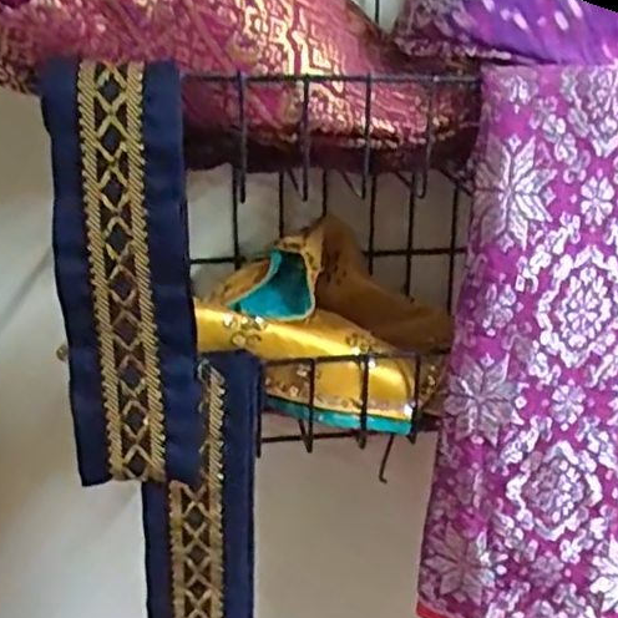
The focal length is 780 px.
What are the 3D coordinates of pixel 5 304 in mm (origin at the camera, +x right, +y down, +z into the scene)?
(-174, -3, 451)

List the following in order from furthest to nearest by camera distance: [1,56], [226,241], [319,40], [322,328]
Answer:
[226,241] → [322,328] → [319,40] → [1,56]

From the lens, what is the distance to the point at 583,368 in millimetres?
368

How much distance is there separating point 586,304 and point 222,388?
0.173 m

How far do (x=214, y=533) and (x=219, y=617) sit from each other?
0.153 ft

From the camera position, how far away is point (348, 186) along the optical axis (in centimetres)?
44.9

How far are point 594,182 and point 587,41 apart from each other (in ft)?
0.205

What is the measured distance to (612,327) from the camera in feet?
1.197

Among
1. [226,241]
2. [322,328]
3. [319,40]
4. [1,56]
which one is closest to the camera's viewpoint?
[1,56]

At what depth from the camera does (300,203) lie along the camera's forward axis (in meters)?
0.451

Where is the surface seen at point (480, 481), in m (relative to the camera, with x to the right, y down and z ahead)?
(0.084, 0.085, 0.382)

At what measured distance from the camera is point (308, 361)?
0.366 metres

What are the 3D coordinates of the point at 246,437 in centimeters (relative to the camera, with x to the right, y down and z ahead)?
(-2.8, 5.8, 35.1)

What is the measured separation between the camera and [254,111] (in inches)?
12.64

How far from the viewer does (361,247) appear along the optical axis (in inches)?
18.10

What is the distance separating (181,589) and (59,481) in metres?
0.154

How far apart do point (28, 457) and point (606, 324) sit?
339 millimetres

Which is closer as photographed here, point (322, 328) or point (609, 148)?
point (609, 148)

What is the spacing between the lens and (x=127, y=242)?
12.08 inches

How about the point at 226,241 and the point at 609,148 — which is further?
the point at 226,241

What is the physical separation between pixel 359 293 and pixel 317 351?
0.297 feet

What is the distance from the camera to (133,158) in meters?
0.299

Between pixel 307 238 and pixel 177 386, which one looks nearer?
pixel 177 386
